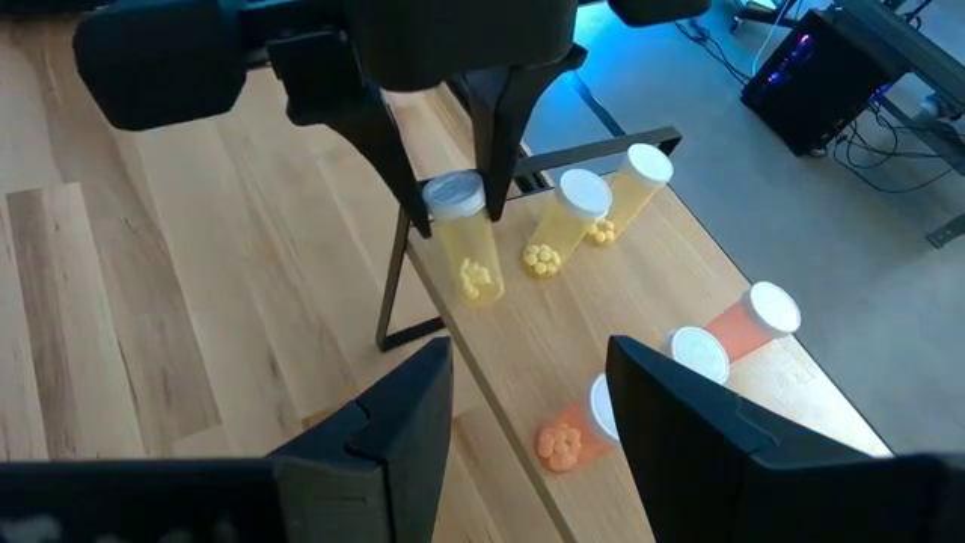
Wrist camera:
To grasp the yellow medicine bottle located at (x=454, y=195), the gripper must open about 2.3 centimeters.
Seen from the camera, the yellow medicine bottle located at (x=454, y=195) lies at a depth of 19.9 centimeters.
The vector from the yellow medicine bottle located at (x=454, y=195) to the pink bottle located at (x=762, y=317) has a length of 14.8 centimeters.
